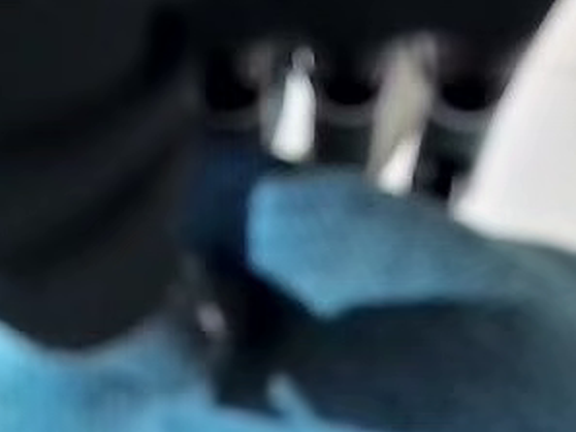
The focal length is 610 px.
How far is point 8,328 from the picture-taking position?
7.7cm

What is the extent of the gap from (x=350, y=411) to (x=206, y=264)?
30 mm

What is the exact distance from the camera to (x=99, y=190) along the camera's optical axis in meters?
0.063

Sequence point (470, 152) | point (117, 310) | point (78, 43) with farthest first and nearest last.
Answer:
point (470, 152) > point (117, 310) > point (78, 43)

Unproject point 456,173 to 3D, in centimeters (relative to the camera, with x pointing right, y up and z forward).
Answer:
(3.1, 0.8, 11.6)

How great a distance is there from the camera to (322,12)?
6.9cm

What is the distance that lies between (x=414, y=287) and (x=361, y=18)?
36 mm

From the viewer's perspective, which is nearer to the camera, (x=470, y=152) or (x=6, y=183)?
(x=6, y=183)

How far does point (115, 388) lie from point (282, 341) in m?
0.024

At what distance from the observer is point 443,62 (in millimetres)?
99

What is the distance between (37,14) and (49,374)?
5.0cm

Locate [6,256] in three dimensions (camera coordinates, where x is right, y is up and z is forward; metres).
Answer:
(-0.028, -0.004, 0.063)

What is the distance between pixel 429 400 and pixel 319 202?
33mm

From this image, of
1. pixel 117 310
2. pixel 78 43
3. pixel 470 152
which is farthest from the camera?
pixel 470 152

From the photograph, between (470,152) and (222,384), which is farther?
(470,152)

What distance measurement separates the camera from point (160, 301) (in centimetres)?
7.9

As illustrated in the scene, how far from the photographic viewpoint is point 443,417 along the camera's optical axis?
0.262 ft

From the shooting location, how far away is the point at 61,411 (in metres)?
0.080

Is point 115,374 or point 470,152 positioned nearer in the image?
point 115,374

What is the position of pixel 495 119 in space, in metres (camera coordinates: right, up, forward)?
(0.035, 0.016, 0.108)

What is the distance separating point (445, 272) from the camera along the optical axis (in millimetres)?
87

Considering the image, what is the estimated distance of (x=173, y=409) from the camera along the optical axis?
81 millimetres

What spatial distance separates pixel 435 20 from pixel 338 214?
1.13 inches
